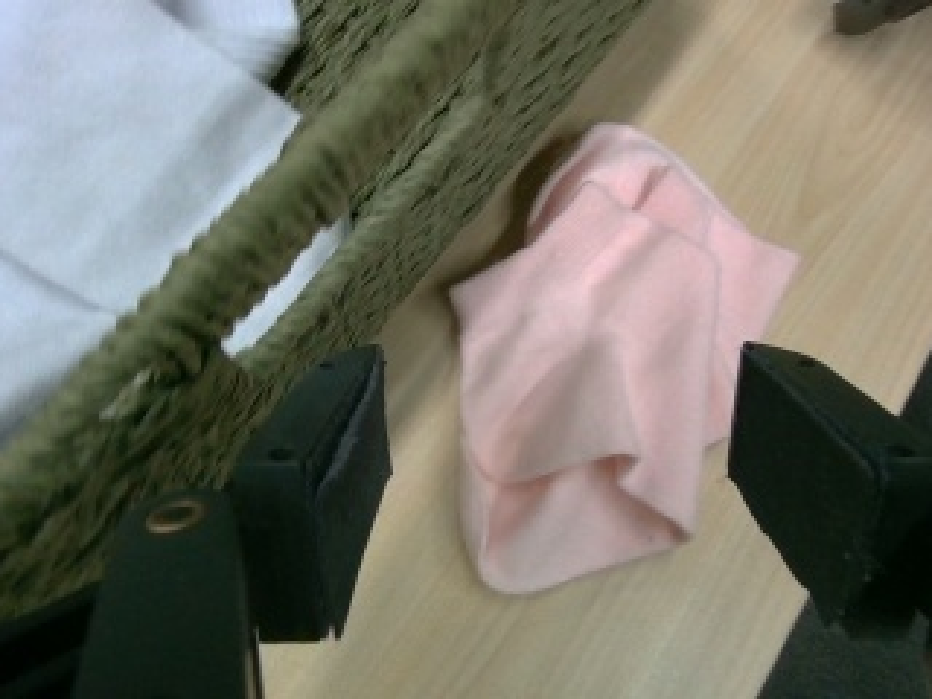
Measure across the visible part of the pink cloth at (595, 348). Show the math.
Actual size ≈ 15.6 cm
Endpoints: (502, 590), (671, 156)
Apparent size = √((671 − 502)² + (590 − 156)²) = 466 px
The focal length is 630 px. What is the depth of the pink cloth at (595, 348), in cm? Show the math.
Depth = focal length × actual size / apparent size = 630 × 15.6 / 466 = 21.1 cm
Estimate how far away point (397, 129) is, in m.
0.10
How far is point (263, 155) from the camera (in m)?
0.19
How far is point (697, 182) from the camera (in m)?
0.23
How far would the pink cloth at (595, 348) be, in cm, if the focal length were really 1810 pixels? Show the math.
Depth = focal length × actual size / apparent size = 1810 × 15.6 / 466 = 60.6 cm
